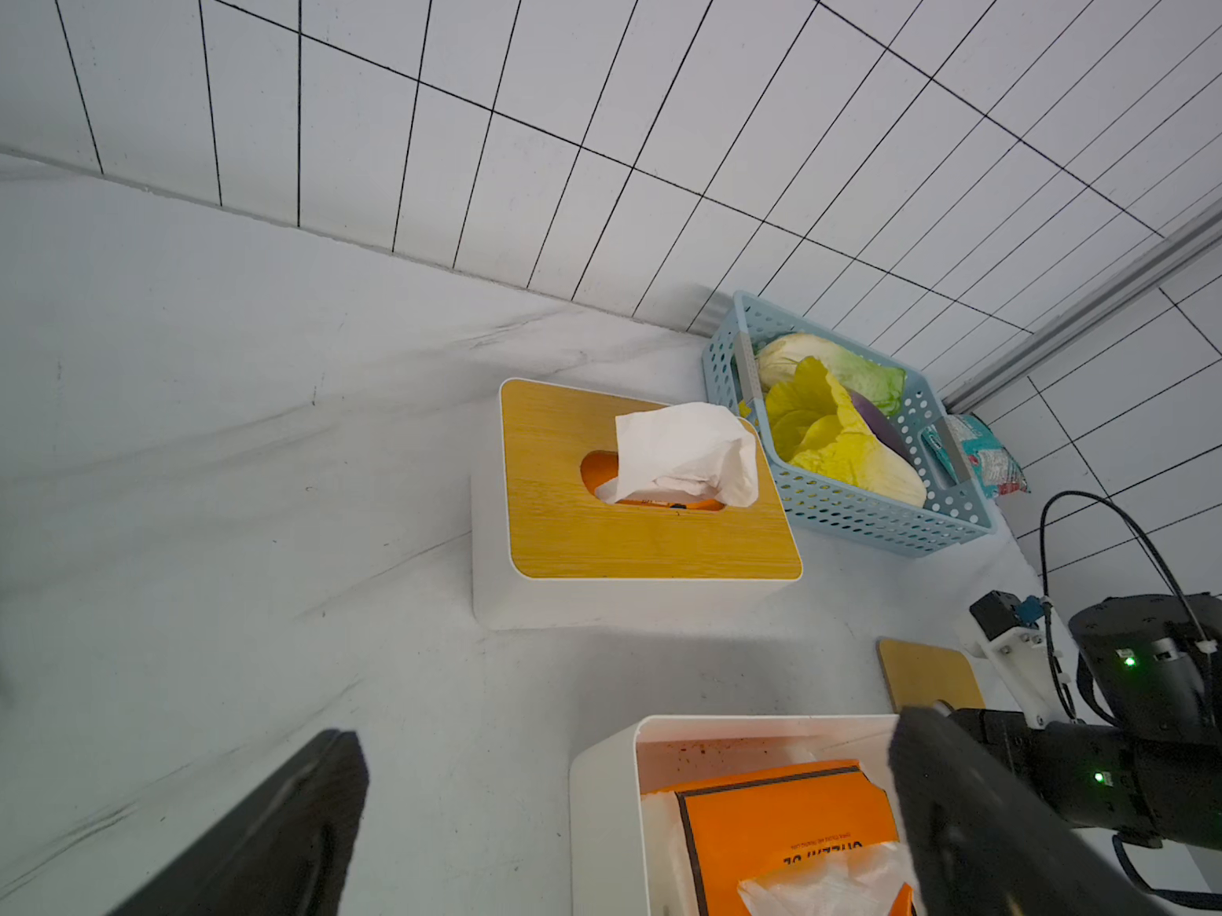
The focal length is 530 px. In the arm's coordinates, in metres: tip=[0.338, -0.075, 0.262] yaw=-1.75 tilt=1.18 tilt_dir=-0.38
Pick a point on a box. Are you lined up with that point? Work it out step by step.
Box: pixel (606, 822)
Where the gripper would land, going straight down: (385, 837)
Gap right in the picture ≈ 0.099 m
Gap up in the picture ≈ 0.006 m
Picture right, in the arm's axes = (cos(yaw), sin(yaw)) = (cos(-1.75), sin(-1.75)) = (-0.178, -0.984)
Picture up, in the arm's axes = (-sin(yaw), cos(yaw)) = (0.984, -0.178)
Move = gap right × picture right + gap up × picture up = 0.099 × (-0.178, -0.984) + 0.006 × (0.984, -0.178) = (-0.012, -0.098) m
New position = tip + move = (0.338, -0.075) + (-0.012, -0.098) = (0.326, -0.173) m
Distance to move = √((-0.012)² + (-0.098)²) = 0.099 m
Lined up (within 0.02 m)? 0.099 ≥ 0.02, so no
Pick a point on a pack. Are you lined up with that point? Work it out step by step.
Pack: pixel (779, 822)
Where the gripper would land, going straight down: (385, 837)
Gap right in the picture ≈ 0.186 m
Gap up in the picture ≈ 0.007 m
Picture right, in the arm's axes = (cos(yaw), sin(yaw)) = (cos(-1.75), sin(-1.75)) = (-0.178, -0.984)
Picture up, in the arm's axes = (-sin(yaw), cos(yaw)) = (0.984, -0.178)
Move = gap right × picture right + gap up × picture up = 0.186 × (-0.178, -0.984) + 0.007 × (0.984, -0.178) = (-0.026, -0.184) m
New position = tip + move = (0.338, -0.075) + (-0.026, -0.184) = (0.312, -0.259) m
Distance to move = √((-0.026)² + (-0.184)²) = 0.186 m
Lined up (within 0.02 m)? 0.186 ≥ 0.02, so no
